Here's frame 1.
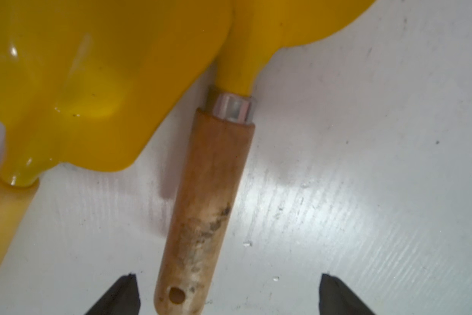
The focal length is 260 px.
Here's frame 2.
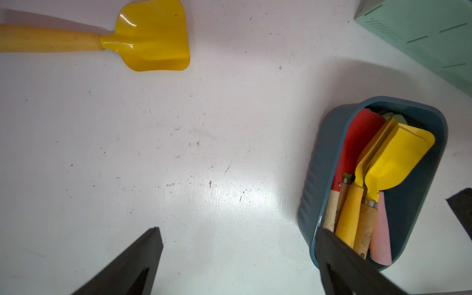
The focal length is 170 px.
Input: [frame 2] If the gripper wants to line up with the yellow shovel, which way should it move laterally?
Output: Right.
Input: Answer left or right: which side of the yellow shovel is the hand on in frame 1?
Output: Right.
